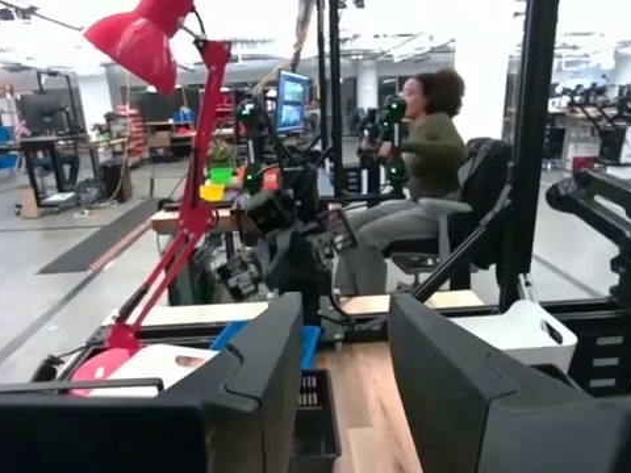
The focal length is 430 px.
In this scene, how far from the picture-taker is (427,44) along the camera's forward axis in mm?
4632

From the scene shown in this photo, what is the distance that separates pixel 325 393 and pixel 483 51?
3.94 meters

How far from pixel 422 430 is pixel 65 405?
6.7 cm

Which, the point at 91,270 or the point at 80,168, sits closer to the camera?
the point at 91,270

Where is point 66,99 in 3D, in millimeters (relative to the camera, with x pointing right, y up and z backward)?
(-3047, 1679, -5156)

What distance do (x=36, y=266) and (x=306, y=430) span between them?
379.4 centimetres

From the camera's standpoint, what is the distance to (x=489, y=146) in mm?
2027

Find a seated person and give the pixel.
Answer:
(421, 171)

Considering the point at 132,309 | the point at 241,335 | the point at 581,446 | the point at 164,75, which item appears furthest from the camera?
the point at 132,309

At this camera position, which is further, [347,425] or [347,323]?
[347,323]

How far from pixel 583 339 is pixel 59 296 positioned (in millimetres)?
3141

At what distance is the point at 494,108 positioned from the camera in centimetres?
372.2

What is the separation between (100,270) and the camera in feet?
11.17

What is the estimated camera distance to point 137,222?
15.210 feet

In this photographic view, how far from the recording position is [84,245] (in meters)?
4.01

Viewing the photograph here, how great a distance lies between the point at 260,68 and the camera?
4.72 meters

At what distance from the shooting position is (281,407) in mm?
72

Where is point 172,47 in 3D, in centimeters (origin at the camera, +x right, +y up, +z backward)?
(-17.6, 23.3, -52.4)
